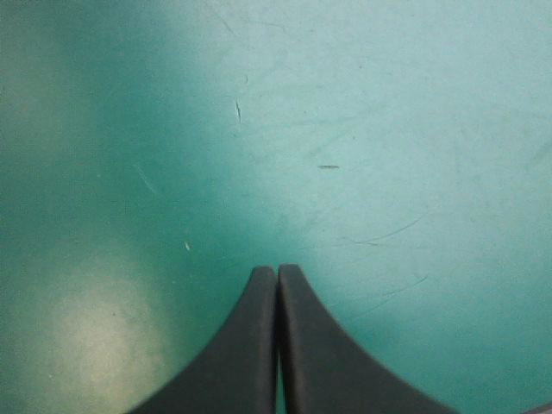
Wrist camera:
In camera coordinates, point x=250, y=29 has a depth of 21.3 cm.
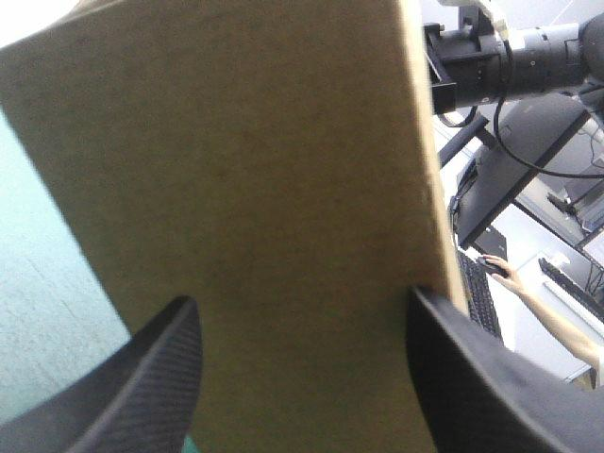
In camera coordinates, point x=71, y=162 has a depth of 11.7 cm.
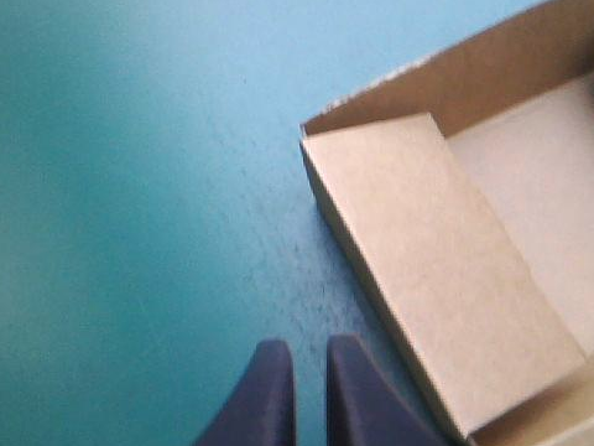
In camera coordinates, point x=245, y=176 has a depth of 45.5 cm.
